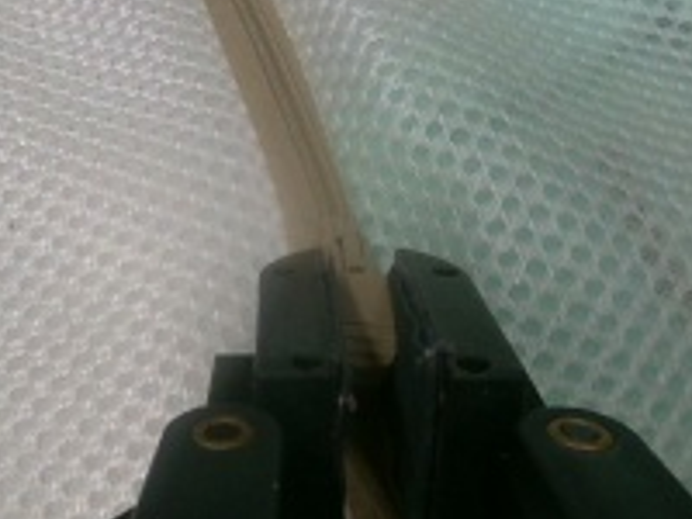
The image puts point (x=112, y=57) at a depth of 13.6 cm.
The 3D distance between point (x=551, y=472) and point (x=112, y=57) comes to 10.8 cm.
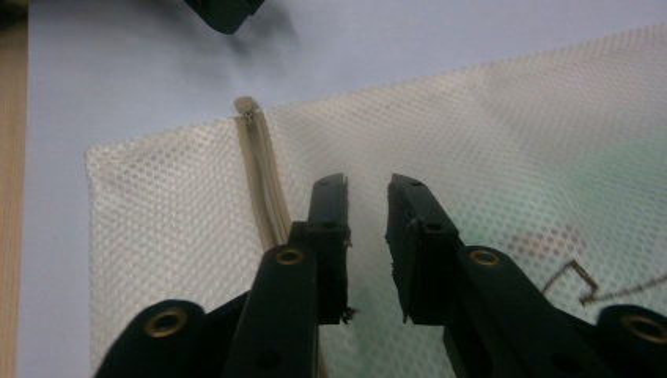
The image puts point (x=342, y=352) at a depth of 13.0 cm.
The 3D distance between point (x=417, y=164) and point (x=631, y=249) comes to 9.8 cm.
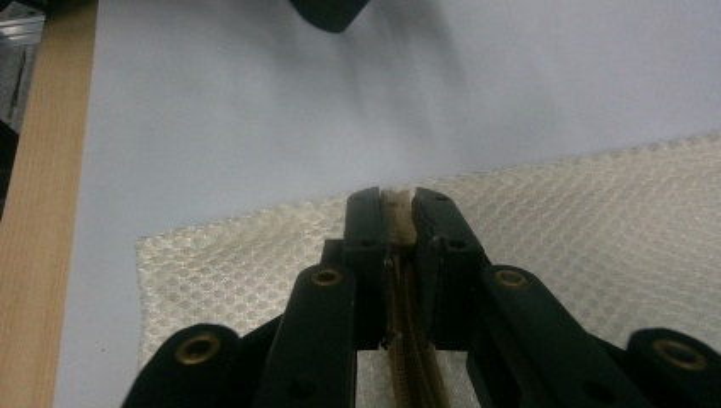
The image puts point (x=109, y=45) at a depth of 16.7 cm.
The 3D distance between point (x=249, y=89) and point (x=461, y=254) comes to 12.0 cm.
